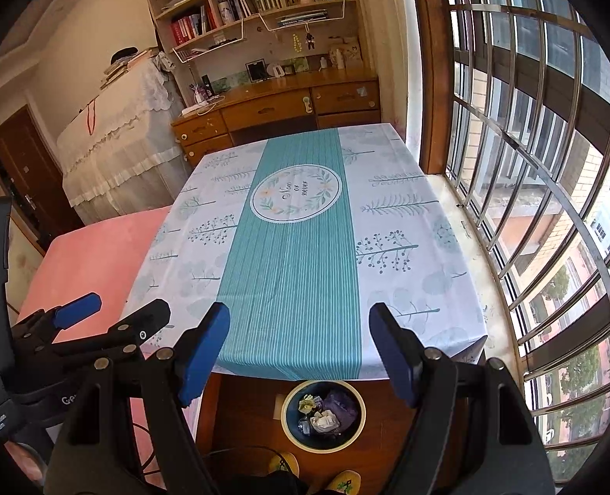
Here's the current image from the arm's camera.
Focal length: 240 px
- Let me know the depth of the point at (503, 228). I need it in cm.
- about 58.3 cm
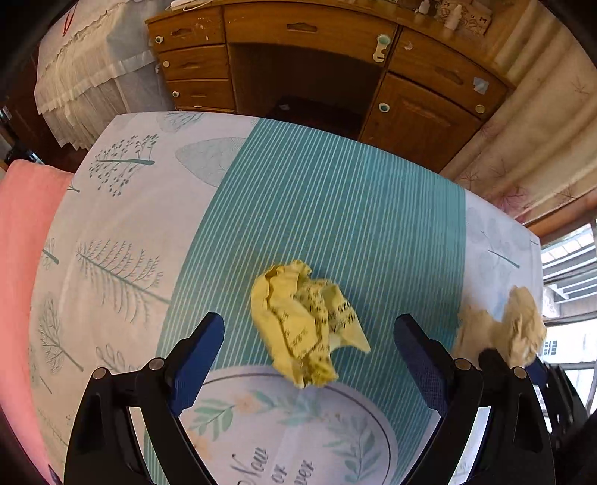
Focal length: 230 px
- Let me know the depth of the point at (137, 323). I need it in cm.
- about 14.3 cm
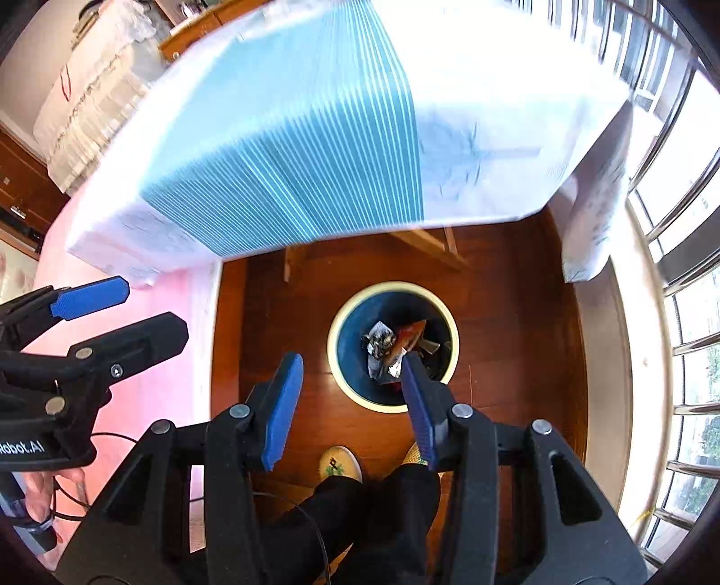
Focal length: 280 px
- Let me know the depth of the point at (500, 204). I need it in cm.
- about 21.3 cm
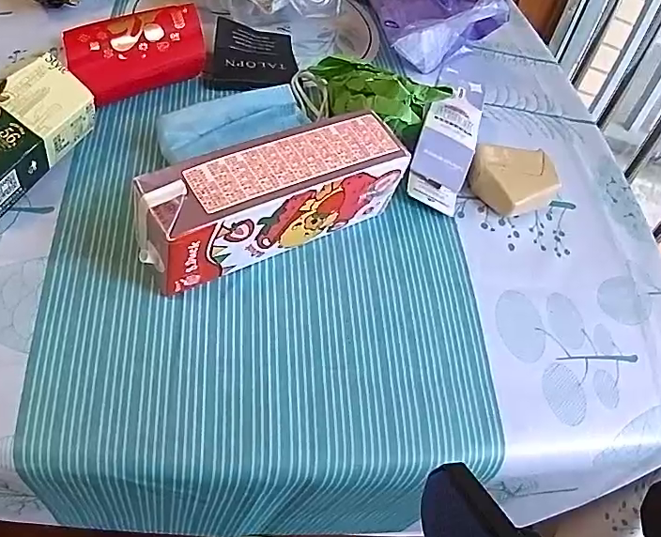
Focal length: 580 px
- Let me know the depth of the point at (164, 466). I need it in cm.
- about 23.3 cm
